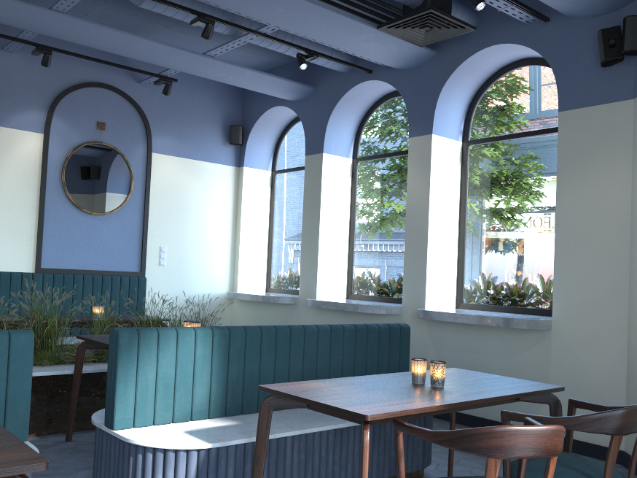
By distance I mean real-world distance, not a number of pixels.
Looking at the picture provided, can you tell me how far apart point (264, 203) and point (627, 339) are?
5282mm

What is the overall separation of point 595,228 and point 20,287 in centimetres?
564

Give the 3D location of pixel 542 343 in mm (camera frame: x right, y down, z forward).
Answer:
(1813, 844, 5262)

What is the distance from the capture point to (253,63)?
818 centimetres

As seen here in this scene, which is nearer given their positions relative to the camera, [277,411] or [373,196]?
[277,411]

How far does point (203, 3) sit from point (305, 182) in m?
2.48

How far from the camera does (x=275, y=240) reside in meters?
8.88

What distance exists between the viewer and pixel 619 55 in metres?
4.86

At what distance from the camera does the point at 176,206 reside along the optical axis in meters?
8.14

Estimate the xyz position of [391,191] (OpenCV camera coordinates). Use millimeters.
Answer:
(824, -533, 7309)

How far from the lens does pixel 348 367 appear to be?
4.21 meters

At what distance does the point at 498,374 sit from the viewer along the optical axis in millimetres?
5543

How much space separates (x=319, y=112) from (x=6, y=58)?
11.3 ft

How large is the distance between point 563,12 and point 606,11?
0.31 meters

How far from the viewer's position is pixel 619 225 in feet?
16.0

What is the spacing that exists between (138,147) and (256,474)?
225 inches

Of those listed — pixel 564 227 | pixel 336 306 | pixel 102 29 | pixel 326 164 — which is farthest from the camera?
pixel 326 164

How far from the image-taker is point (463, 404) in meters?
2.77

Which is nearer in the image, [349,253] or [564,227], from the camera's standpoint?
[564,227]

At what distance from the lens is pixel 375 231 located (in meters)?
7.45

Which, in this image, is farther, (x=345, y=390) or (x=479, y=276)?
(x=479, y=276)

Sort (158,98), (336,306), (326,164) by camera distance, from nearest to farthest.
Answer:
(336,306)
(326,164)
(158,98)

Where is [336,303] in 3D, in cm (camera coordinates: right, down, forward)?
(18, 67, 669)
